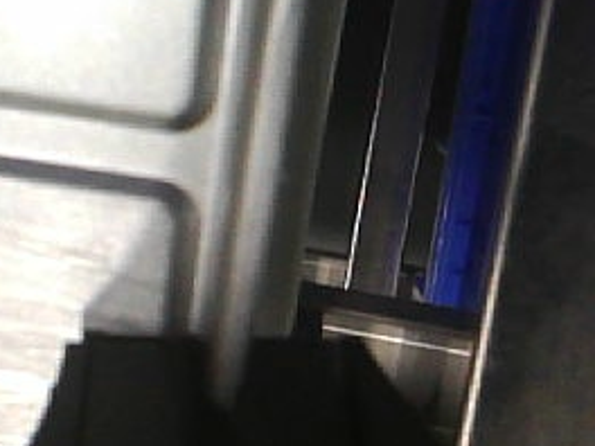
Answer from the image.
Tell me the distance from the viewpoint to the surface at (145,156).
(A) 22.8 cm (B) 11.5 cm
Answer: B
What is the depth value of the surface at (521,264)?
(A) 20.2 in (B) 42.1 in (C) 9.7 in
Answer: C
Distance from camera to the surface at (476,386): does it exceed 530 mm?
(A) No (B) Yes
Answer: A
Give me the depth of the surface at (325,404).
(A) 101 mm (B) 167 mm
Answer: A
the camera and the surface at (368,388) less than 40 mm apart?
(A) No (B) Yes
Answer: A
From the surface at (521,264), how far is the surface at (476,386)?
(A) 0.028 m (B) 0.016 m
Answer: A
